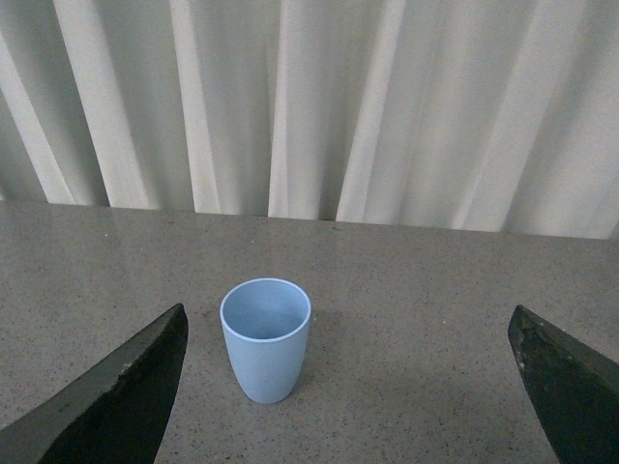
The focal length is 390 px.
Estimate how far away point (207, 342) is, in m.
0.43
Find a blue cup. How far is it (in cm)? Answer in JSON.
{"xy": [265, 313], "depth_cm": 38.6}
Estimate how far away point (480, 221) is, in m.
0.66
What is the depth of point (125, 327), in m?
0.45
